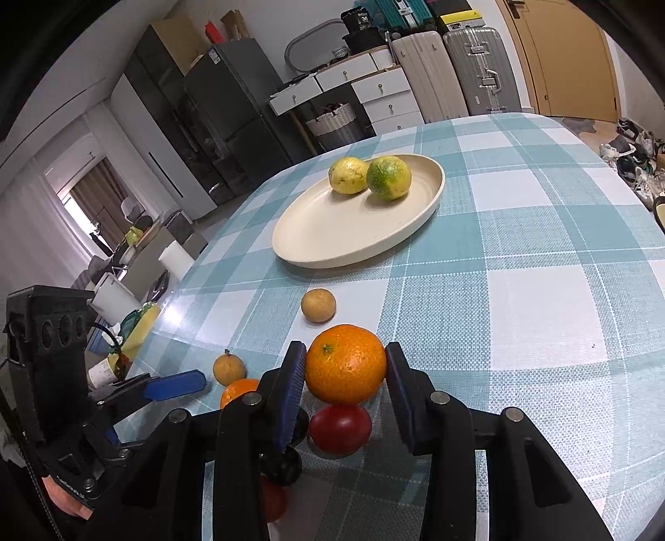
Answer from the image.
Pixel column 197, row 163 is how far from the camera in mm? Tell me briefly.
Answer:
From where the picture was taken, pixel column 197, row 163 is about 2170 mm away.
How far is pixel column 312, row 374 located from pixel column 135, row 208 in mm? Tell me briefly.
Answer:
The distance separating pixel column 312, row 374 and pixel column 135, row 208 is roughly 4340 mm.
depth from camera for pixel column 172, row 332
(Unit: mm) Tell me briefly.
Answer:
The distance from the camera to pixel column 172, row 332 is 311 mm.
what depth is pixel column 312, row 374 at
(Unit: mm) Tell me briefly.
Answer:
Pixel column 312, row 374 has a depth from the camera of 110 mm.
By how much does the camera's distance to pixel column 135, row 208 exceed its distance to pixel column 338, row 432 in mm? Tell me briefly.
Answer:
In this image, pixel column 135, row 208 is behind pixel column 338, row 432 by roughly 2674 mm.
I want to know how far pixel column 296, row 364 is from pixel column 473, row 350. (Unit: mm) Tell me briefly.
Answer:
Going straight from pixel column 296, row 364 to pixel column 473, row 350 covers 97 mm.
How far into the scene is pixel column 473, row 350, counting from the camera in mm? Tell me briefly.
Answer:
The distance between the lens and pixel column 473, row 350 is 129 mm.
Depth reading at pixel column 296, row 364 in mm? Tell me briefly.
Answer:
In this image, the depth of pixel column 296, row 364 is roughly 100 mm.
